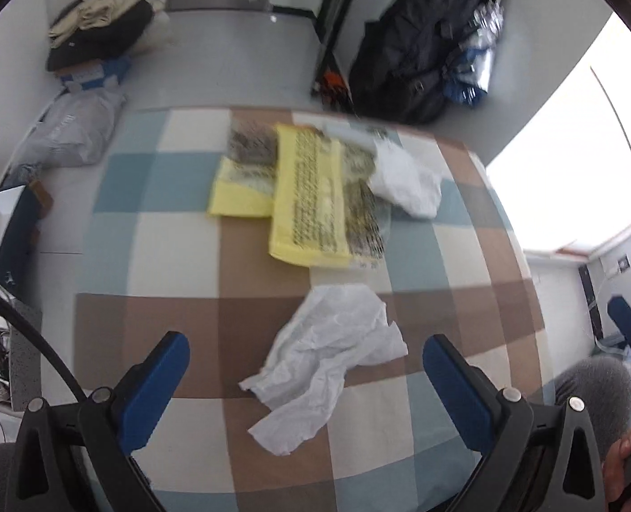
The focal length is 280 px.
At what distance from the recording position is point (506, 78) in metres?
0.312

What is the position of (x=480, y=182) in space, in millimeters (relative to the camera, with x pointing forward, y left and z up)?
(309, -218, 98)

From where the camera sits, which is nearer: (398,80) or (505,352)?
(505,352)

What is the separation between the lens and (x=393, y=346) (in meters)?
0.157

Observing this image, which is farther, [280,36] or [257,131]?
[280,36]

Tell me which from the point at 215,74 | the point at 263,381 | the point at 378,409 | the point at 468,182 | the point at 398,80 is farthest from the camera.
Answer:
the point at 215,74

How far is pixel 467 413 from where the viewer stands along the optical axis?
69 millimetres

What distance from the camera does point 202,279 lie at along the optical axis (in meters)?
0.169

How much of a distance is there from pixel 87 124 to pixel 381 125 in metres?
0.832

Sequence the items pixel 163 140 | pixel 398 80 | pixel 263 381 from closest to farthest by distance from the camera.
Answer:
pixel 263 381 → pixel 163 140 → pixel 398 80

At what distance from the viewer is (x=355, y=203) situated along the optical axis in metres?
0.208

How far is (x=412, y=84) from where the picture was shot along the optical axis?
0.398 m

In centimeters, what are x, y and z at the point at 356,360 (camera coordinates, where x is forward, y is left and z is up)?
(15.4, -2.5, -6.1)

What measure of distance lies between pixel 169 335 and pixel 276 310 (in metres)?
0.086

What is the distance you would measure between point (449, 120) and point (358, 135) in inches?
14.36

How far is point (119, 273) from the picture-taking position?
152 mm

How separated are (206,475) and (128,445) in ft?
0.335

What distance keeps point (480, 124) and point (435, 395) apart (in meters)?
0.460

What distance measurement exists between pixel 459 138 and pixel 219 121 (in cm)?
44.7

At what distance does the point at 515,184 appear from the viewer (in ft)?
1.465

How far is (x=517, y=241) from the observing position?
28.1 cm

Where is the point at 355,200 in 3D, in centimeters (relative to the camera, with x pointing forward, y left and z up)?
(20.9, -3.1, 4.3)

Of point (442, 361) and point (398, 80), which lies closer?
point (442, 361)
